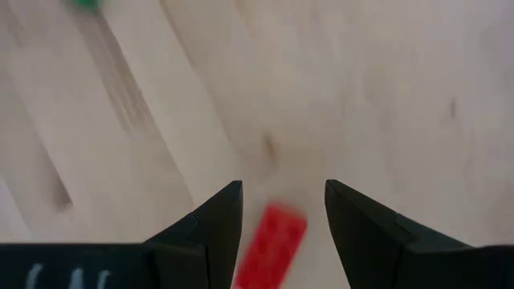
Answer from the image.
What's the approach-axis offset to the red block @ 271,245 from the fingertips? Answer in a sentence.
The red block @ 271,245 lies ahead of the gripper tips, along the gripper axis, by 2.1 inches.
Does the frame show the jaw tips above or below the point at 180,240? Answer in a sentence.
The jaw tips appear above the point at 180,240 in the frame.
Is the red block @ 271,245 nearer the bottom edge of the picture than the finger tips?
Yes.
